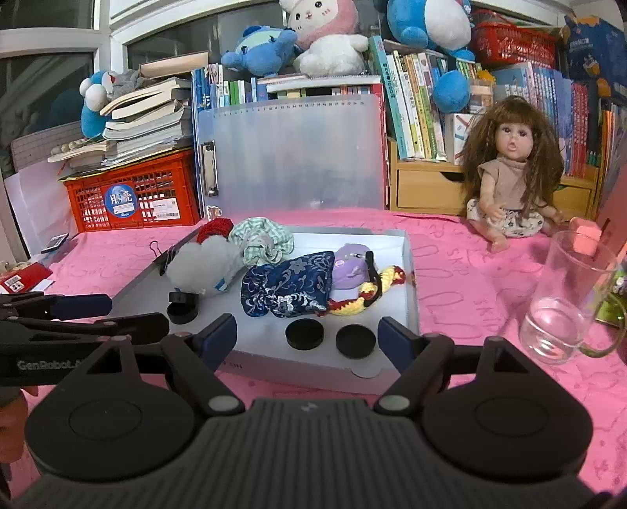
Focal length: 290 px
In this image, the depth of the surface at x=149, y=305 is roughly 11.8 in.
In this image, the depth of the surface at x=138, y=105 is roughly 17.1 in.
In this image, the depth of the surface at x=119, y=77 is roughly 17.8 in.
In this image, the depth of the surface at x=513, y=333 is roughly 8.6 in.
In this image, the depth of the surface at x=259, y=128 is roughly 18.6 in.
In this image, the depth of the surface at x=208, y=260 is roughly 12.4 in.
